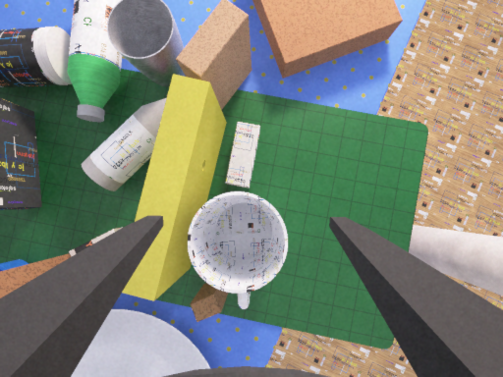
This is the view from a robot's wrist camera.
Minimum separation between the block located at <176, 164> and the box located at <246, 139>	1.8 cm
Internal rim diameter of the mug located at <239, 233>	9.0 cm
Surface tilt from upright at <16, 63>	52°
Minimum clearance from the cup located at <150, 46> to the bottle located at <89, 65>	2.2 cm
